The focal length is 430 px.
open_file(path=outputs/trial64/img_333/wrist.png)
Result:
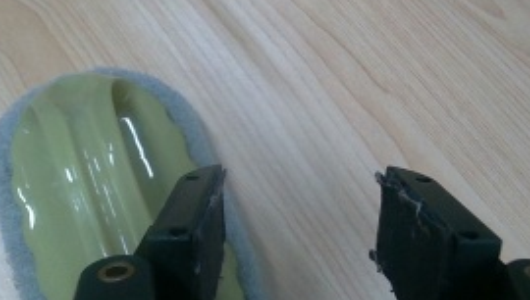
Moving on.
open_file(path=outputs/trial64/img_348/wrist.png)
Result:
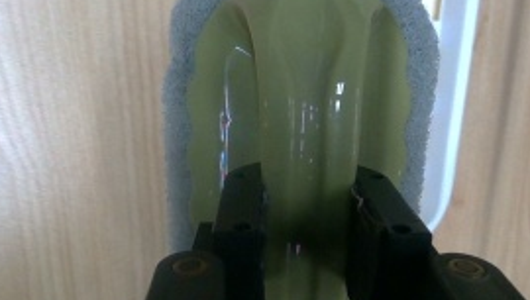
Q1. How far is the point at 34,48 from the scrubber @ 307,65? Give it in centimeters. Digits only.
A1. 11.3

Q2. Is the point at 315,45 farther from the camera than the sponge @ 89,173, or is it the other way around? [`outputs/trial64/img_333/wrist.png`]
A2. point at 315,45

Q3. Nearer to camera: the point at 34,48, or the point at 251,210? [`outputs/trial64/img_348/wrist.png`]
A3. point at 251,210

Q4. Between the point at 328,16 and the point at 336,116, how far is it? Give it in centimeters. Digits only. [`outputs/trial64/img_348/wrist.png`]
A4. 2.0

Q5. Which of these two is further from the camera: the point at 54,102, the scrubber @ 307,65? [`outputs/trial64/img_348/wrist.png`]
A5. point at 54,102

